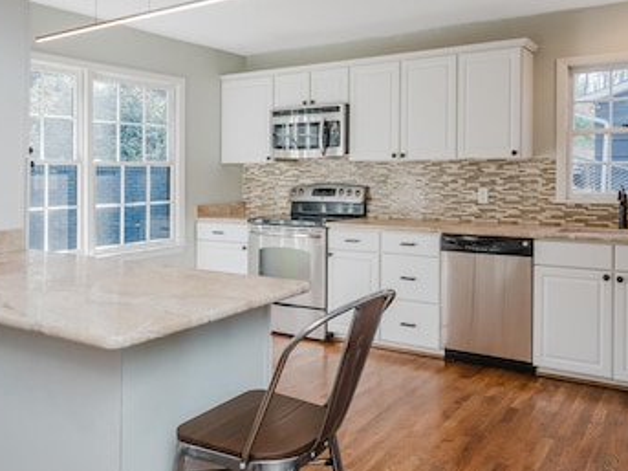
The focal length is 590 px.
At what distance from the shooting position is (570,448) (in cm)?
272

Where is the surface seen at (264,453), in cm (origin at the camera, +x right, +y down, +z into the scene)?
(-11, 52, 146)

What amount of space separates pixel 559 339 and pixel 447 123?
1.68m

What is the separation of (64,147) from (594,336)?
3877mm

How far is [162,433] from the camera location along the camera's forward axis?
5.51ft

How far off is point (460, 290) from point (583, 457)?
1.45m

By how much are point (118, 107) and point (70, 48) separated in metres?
0.59

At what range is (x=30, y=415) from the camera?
179 cm

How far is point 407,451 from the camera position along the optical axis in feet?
8.94

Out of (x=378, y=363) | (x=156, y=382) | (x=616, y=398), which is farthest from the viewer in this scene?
(x=378, y=363)

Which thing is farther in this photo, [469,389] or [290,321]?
[290,321]

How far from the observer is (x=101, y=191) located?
4728mm

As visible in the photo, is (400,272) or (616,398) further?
(400,272)

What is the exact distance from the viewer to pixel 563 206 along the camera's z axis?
406cm

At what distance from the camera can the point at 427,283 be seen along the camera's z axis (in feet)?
13.4

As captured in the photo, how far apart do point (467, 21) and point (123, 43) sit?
2696 millimetres

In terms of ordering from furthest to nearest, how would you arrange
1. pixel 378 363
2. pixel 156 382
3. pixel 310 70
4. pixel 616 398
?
pixel 310 70 > pixel 378 363 > pixel 616 398 > pixel 156 382

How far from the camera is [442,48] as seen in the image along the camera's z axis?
4321 mm

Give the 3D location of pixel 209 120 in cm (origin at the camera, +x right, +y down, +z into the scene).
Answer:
(-95, -108, 547)

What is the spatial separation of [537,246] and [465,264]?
497 millimetres

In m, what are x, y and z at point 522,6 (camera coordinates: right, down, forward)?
(1.45, -1.59, 3.90)

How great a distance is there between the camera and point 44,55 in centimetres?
420
